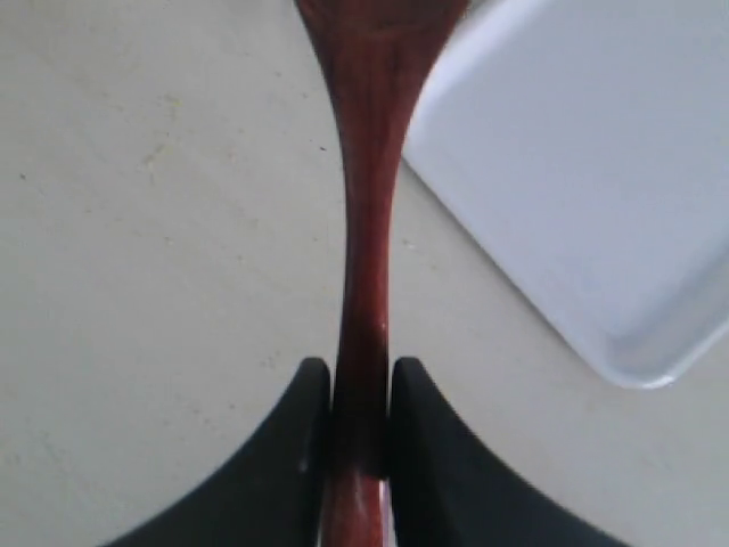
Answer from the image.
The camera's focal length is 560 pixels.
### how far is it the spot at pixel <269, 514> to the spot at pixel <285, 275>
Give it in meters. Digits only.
0.21

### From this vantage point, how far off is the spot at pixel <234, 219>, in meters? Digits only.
0.26

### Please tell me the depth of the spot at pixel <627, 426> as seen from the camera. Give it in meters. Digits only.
0.29

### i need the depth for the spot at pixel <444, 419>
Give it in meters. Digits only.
0.09

